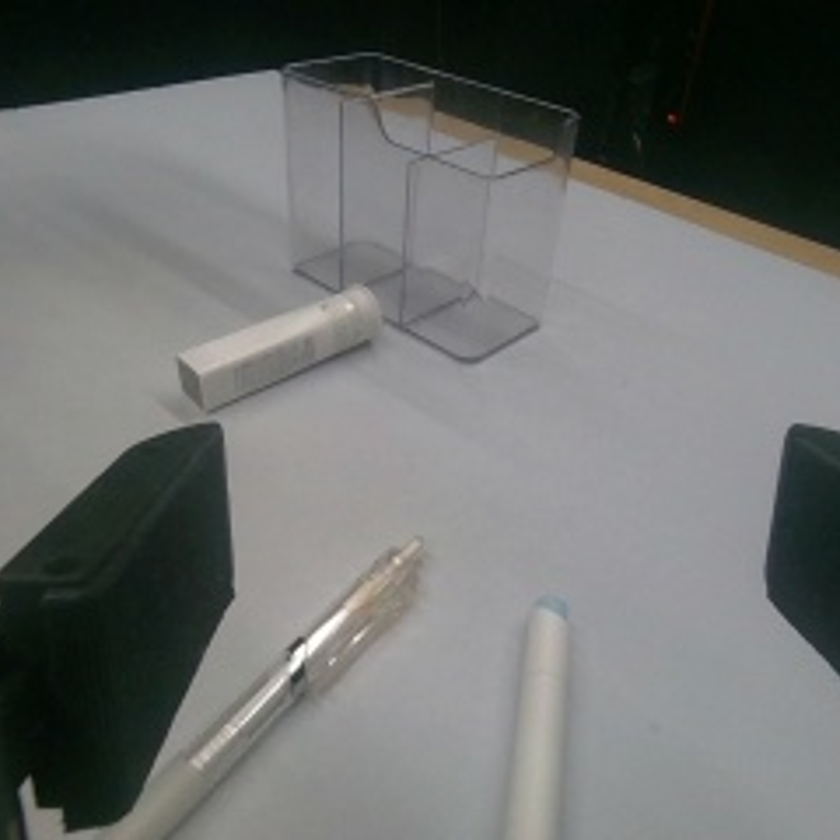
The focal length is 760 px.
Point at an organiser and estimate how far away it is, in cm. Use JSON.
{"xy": [428, 208], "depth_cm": 31.6}
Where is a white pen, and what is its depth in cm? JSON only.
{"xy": [533, 803], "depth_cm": 17.4}
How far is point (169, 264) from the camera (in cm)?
40.2
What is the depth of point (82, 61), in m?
1.10
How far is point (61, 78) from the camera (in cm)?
108.8
